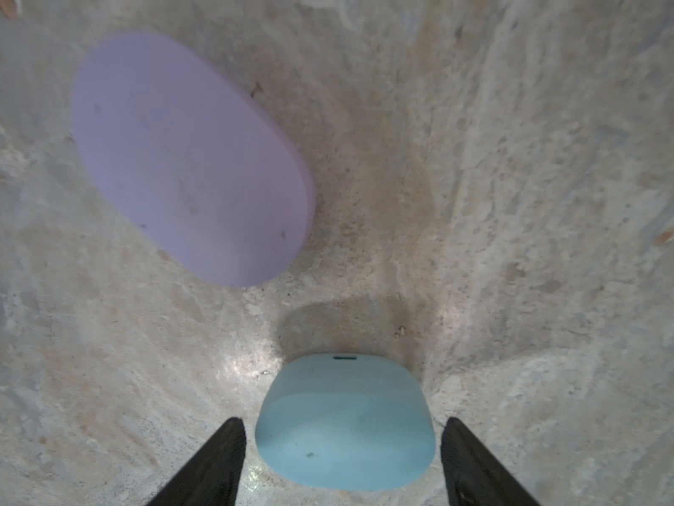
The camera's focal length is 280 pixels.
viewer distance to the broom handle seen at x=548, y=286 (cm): not visible
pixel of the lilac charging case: x=192, y=161
